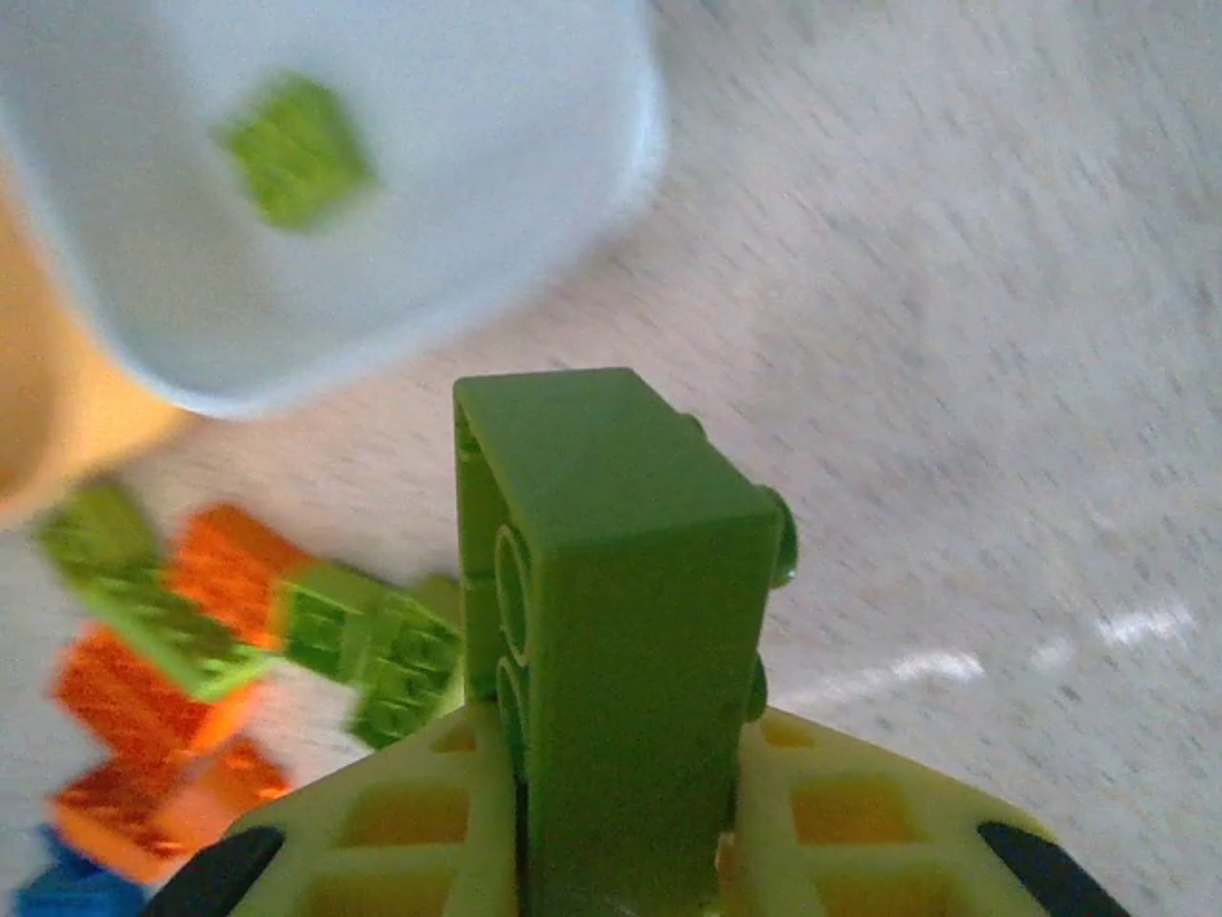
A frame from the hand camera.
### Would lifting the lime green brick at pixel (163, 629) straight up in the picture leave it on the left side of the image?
yes

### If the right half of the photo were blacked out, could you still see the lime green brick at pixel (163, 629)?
yes

